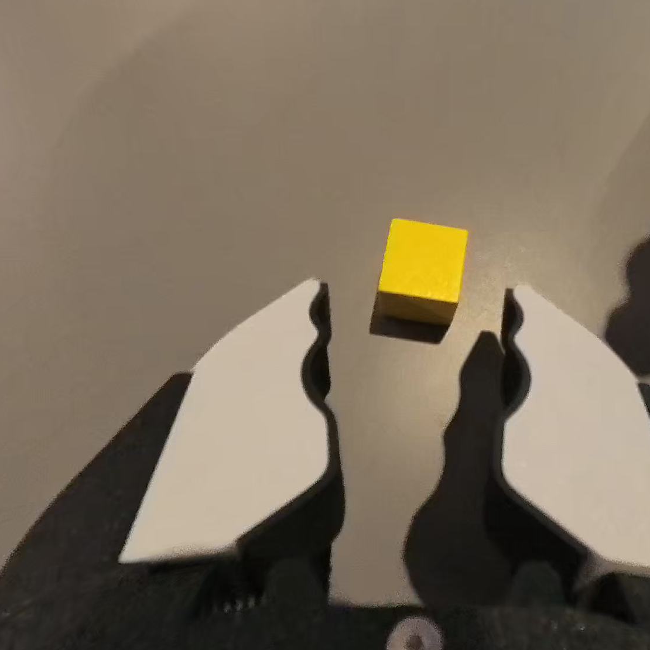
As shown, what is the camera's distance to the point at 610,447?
2.75 inches

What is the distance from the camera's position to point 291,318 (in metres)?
0.11

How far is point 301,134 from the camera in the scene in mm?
192

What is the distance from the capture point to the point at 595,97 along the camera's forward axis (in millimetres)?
177

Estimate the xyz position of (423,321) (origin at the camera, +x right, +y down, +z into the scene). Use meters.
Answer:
(0.036, -0.001, 0.161)

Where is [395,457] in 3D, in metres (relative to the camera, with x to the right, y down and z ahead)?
(0.024, 0.042, 0.149)

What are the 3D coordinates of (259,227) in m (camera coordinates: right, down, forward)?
(-0.022, -0.036, 0.182)

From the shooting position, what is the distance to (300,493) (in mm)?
71

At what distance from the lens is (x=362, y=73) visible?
0.20m

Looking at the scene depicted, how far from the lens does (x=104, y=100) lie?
21.0 cm

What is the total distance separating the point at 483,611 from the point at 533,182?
16.2 centimetres

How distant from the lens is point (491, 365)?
152mm

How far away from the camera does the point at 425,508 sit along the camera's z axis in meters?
0.14
